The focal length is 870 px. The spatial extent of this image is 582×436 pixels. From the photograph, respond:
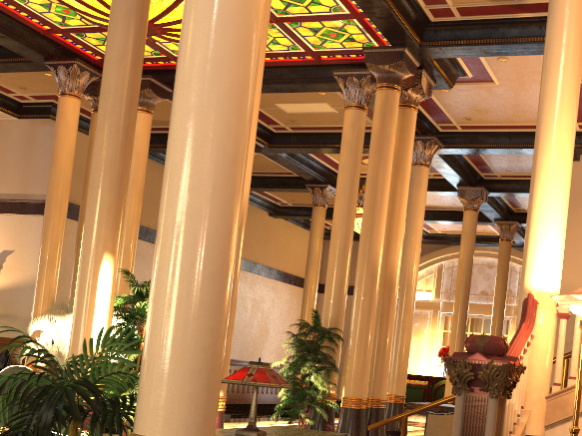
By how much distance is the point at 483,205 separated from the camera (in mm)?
22292

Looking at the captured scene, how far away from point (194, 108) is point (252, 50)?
0.38 meters

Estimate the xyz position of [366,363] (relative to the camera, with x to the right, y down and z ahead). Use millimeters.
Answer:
(1092, 2040, 12046)

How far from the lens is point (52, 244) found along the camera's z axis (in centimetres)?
1478

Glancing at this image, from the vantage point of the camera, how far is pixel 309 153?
757 inches

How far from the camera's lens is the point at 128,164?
28.1 ft

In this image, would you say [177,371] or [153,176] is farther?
[153,176]

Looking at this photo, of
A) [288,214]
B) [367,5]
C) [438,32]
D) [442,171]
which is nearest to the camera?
[367,5]

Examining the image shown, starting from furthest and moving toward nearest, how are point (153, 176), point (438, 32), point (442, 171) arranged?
point (153, 176) > point (442, 171) > point (438, 32)

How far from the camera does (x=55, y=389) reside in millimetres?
3794

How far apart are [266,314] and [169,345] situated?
24.1 meters

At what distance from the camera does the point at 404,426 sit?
31.8 feet

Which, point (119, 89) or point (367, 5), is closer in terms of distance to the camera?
point (119, 89)

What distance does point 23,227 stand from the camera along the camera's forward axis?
1981 cm

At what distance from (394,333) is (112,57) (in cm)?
927

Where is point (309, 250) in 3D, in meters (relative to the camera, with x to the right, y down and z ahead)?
(0.51, 0.84, 21.98)

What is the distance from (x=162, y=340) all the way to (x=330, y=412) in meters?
9.66

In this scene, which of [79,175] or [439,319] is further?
[439,319]

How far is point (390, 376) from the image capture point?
53.1ft

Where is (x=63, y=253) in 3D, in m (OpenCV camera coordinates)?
(-4.81, 0.83, 19.44)

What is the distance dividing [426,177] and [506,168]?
11.8ft

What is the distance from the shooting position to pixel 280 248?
1121 inches

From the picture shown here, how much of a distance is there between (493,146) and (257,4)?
1361cm
